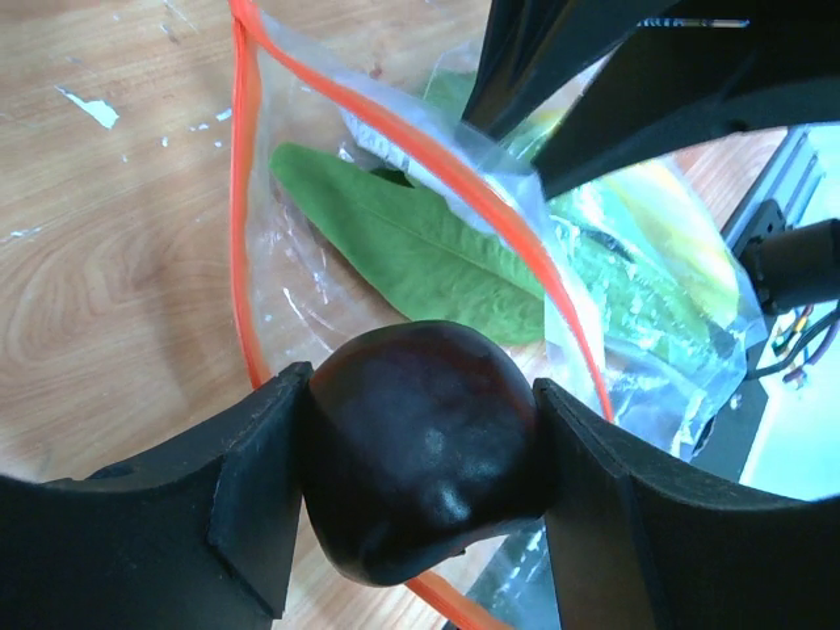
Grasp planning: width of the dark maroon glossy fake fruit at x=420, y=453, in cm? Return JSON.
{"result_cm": 5.8}
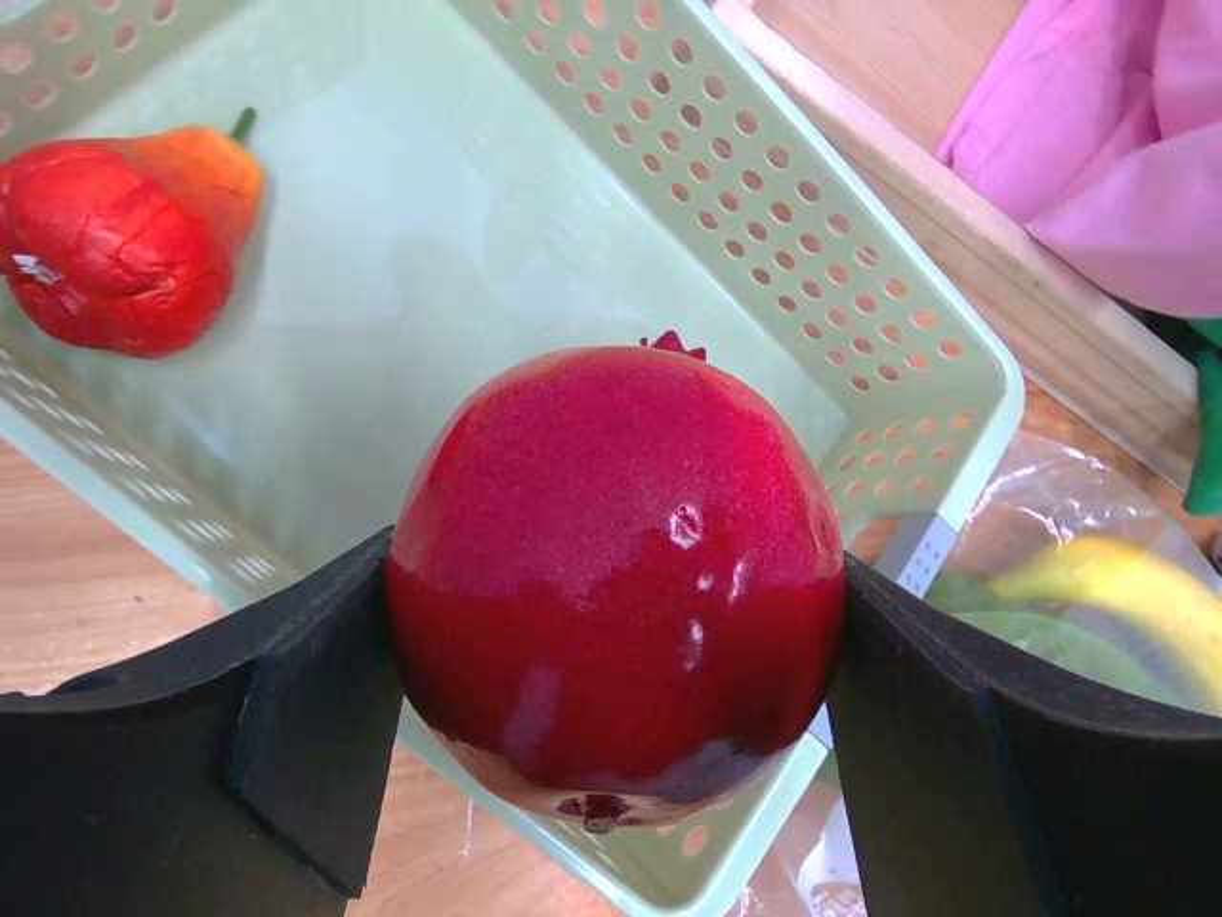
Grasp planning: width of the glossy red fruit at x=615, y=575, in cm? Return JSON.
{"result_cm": 6.9}
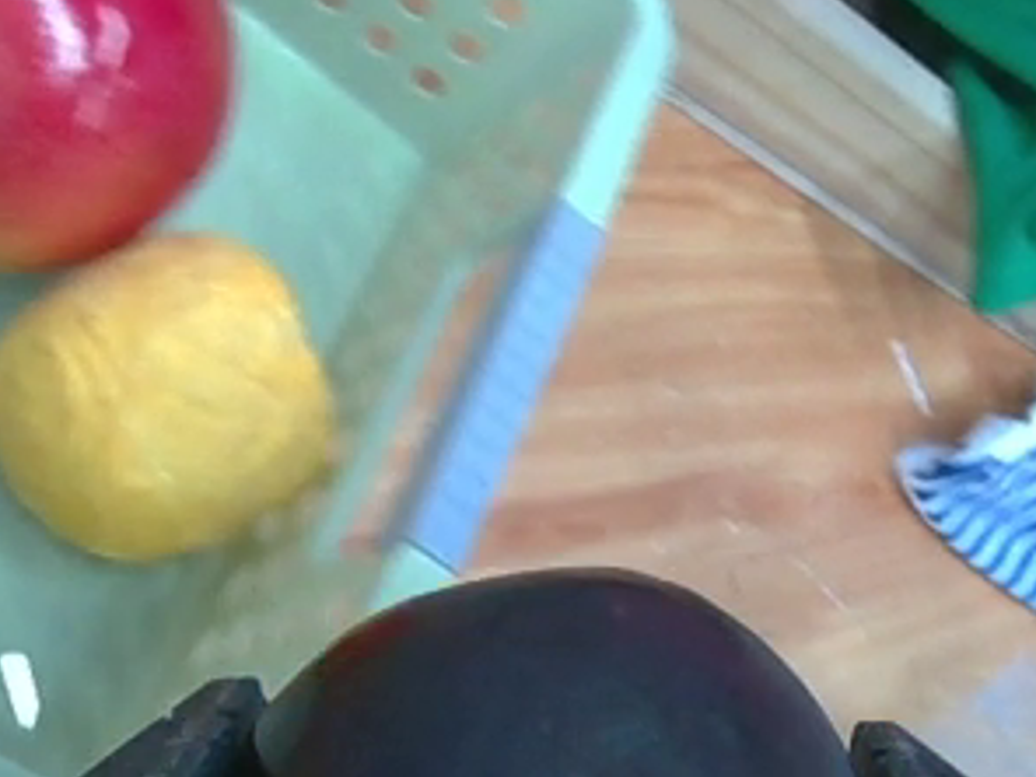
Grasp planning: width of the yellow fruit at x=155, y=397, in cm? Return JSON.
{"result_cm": 5.9}
